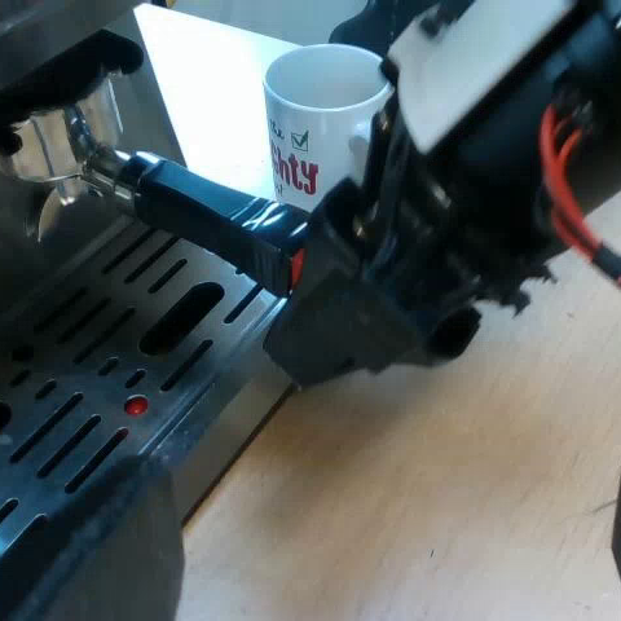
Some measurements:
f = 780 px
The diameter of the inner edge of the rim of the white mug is 7.6 centimetres.
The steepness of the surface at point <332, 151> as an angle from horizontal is 89 deg.
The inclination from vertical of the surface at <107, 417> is 88 deg.
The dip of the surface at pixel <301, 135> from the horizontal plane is 88 deg.
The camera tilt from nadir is 45 deg.
